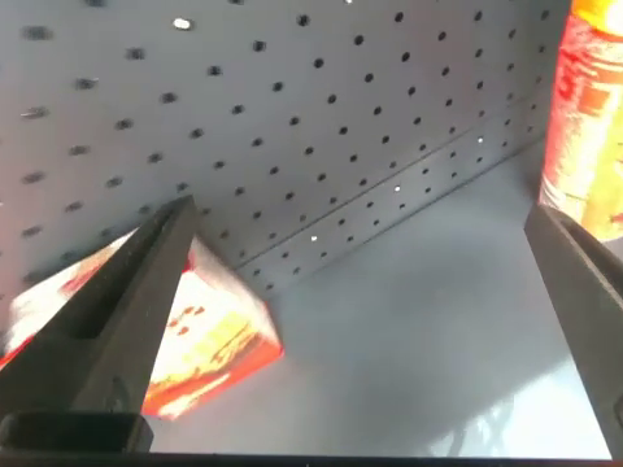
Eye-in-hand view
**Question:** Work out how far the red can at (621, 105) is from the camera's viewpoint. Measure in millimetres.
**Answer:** The depth is 204 millimetres.

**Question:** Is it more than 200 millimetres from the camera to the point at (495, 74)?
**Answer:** Yes.

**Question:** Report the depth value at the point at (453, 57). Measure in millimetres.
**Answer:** The depth is 260 millimetres.

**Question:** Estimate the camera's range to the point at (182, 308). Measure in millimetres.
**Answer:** Around 237 millimetres.

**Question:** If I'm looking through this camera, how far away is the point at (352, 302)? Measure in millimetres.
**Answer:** I'd say 328 millimetres.

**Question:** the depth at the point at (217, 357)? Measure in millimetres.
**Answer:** Approximately 285 millimetres.

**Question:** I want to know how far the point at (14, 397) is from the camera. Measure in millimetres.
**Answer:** Looks like 69 millimetres.

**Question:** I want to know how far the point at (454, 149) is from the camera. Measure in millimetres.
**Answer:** Roughly 319 millimetres.

